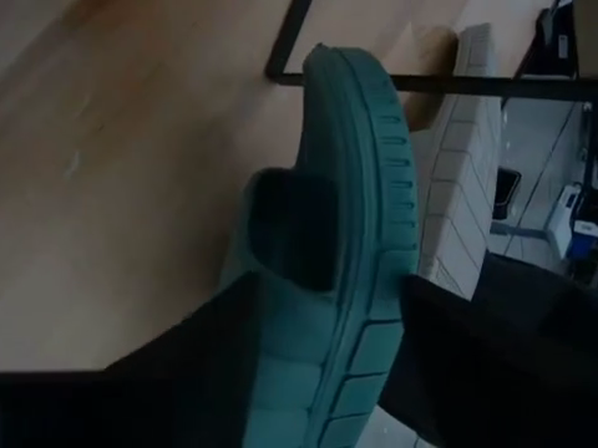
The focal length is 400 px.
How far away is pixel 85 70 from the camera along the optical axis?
0.153 metres

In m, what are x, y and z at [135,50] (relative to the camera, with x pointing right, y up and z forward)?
(-0.067, 0.071, 0.165)

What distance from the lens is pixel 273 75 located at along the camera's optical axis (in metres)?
0.218

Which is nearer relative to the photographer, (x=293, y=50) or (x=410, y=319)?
(x=410, y=319)

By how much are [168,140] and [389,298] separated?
0.428 ft

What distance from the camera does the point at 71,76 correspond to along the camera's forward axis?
15.0cm

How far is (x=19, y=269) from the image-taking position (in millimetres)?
155

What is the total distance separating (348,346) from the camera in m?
0.106

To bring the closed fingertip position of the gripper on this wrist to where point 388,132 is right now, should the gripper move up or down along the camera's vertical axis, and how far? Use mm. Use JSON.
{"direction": "up", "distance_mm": 45}

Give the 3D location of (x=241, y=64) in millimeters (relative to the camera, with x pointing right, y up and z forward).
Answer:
(-30, 81, 205)

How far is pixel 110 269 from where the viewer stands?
181 millimetres

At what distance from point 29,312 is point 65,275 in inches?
0.78

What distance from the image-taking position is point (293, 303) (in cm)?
10.3

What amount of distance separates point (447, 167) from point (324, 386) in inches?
7.96

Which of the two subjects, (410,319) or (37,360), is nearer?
(410,319)

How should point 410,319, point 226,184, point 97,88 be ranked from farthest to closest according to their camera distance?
point 226,184 > point 97,88 > point 410,319

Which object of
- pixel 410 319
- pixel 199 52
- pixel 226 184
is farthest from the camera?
pixel 226 184

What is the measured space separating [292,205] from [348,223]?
0.097 ft

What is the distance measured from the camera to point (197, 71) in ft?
0.616

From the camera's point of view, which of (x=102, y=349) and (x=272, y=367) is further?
(x=102, y=349)

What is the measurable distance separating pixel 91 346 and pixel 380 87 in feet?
0.557

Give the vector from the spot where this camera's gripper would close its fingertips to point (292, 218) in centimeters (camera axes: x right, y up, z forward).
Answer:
(-1.1, 2.2, 1.7)

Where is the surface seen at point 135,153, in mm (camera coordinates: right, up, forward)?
(-72, 31, 176)

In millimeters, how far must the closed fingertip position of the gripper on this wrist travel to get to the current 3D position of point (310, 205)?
29

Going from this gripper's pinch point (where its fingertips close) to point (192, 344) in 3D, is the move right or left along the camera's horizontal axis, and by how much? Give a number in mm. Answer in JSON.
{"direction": "left", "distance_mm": 27}

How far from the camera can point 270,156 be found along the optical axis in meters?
0.239

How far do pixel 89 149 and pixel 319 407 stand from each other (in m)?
0.131
